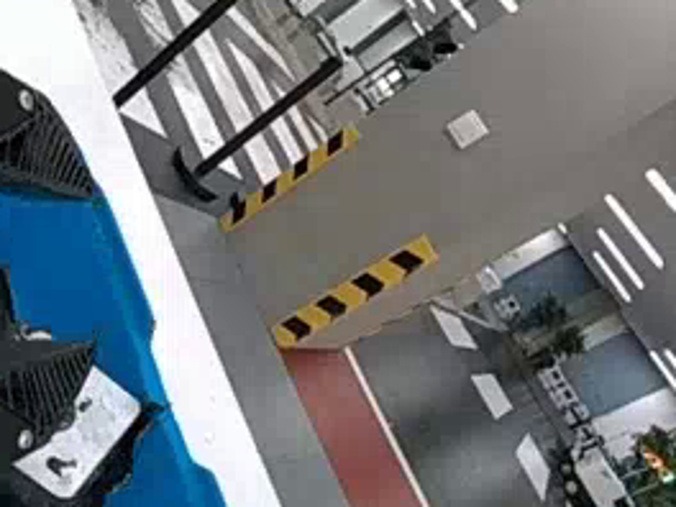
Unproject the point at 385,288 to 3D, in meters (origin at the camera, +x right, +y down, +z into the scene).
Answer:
(0.191, 0.147, 2.386)

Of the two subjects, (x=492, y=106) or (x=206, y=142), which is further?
(x=206, y=142)

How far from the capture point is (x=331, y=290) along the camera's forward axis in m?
2.421

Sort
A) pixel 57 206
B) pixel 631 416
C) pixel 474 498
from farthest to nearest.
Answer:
1. pixel 631 416
2. pixel 474 498
3. pixel 57 206

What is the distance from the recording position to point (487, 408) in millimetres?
6594

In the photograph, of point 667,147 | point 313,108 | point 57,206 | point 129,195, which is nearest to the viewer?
point 57,206

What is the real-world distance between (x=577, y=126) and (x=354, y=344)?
2.003m

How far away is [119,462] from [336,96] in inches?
323.17

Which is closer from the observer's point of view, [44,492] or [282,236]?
[44,492]

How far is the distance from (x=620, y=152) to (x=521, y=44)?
57.3cm

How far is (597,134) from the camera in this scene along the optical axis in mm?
2136

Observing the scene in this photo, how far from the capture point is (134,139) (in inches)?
95.14

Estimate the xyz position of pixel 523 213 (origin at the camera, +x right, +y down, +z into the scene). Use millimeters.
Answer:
(766, -165, 2430)

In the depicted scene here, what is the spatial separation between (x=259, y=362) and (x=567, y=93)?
157.9 cm

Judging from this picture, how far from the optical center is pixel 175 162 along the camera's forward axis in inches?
105.31

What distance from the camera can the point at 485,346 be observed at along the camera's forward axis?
9507 millimetres

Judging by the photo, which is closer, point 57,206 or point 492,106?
point 57,206

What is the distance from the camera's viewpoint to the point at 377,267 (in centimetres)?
236.9

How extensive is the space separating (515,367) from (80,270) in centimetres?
1203.6

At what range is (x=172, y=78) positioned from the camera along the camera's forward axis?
335.7cm

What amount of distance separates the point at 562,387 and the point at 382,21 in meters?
8.395

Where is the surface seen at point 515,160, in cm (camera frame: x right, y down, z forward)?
(67.3, -35.8, 223.1)

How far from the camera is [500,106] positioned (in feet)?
7.535
